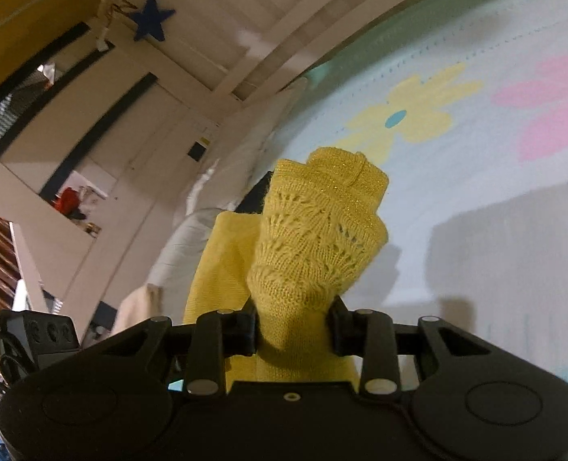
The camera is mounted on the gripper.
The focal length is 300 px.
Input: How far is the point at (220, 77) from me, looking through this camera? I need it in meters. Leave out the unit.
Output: 1.222
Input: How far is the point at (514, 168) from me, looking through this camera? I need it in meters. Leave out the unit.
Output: 0.251
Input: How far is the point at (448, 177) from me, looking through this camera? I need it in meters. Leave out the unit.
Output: 0.327
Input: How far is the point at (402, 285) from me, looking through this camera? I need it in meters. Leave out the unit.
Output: 0.302
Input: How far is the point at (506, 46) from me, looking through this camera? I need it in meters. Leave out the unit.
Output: 0.340
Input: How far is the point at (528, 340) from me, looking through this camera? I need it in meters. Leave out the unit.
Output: 0.164
